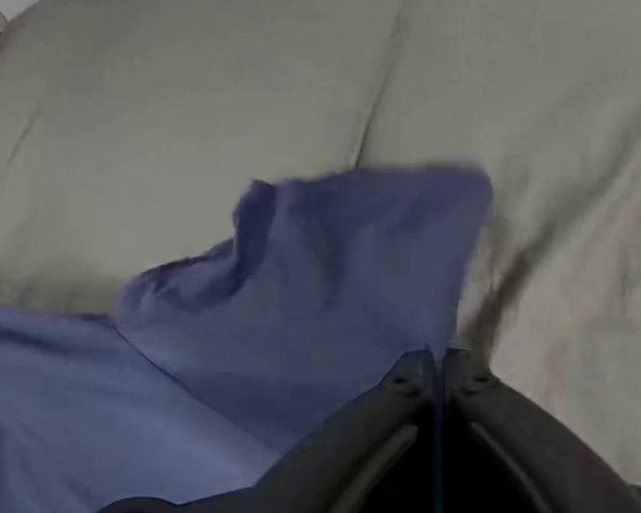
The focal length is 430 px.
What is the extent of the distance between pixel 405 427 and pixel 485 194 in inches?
7.34

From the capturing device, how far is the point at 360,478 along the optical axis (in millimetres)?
69

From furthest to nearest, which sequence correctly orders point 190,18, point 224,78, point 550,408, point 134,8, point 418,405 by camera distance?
point 134,8 > point 190,18 > point 224,78 > point 550,408 > point 418,405

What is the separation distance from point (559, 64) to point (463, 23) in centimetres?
8.9

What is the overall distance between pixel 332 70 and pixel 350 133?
71 millimetres

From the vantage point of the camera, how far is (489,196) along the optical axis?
23.4 centimetres

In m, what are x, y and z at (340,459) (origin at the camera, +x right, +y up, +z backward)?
(0.002, -0.036, -0.073)

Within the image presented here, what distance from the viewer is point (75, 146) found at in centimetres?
42.5

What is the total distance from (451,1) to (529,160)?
18.0cm

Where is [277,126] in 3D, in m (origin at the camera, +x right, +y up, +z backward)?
(-0.035, 0.096, -0.318)

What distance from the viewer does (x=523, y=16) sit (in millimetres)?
278

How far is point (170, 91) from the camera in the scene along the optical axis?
0.394 meters

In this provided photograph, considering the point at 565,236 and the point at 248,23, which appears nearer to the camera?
the point at 565,236

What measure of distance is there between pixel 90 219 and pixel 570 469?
0.398 meters

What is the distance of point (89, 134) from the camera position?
0.423 meters

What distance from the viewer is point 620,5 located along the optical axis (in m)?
0.249

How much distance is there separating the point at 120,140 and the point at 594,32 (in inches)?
16.98

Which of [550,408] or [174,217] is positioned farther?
[174,217]

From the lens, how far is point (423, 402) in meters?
0.087

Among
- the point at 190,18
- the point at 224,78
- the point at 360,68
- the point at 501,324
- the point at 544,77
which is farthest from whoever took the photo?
the point at 190,18

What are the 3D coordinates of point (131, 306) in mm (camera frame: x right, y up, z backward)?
(-133, -38, -291)

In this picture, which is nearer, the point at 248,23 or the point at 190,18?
the point at 248,23

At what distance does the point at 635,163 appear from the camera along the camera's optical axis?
0.205 m
